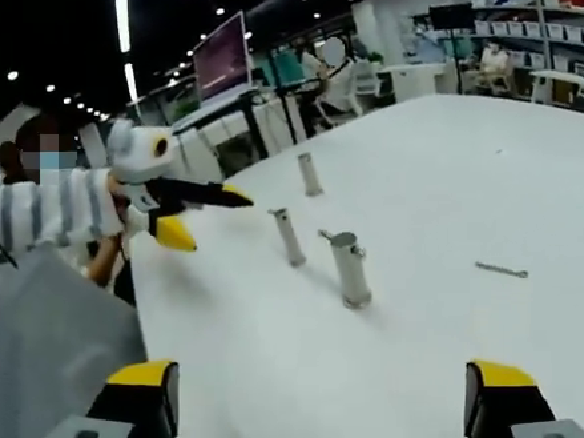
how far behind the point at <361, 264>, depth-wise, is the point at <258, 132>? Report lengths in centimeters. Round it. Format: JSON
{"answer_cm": 78}

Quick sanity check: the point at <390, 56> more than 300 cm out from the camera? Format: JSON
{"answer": true}

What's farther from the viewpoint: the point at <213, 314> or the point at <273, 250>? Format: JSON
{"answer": "point at <273, 250>"}

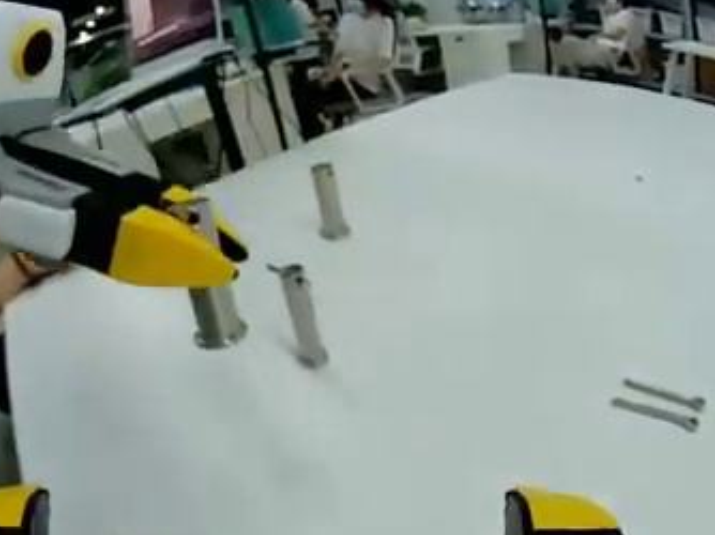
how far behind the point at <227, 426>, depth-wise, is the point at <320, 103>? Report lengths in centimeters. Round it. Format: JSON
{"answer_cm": 228}

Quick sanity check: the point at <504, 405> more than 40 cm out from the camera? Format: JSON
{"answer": false}

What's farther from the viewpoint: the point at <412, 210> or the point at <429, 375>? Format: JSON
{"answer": "point at <412, 210>"}

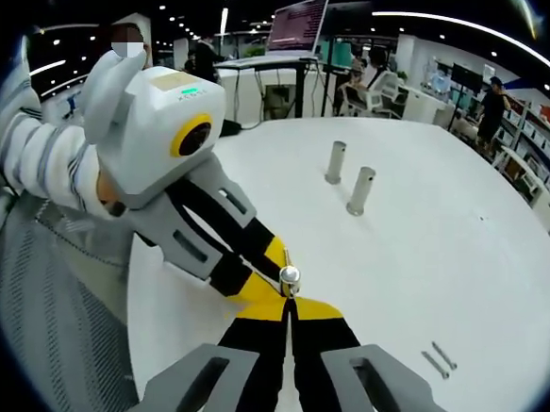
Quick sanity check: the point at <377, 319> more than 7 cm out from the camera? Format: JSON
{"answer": true}

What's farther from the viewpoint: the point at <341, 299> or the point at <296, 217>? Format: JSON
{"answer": "point at <296, 217>"}

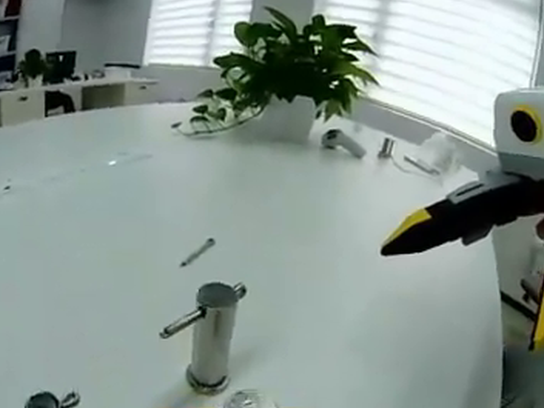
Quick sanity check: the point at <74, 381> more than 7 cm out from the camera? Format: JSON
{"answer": true}

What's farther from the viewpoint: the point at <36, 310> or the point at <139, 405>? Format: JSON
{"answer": "point at <36, 310>"}

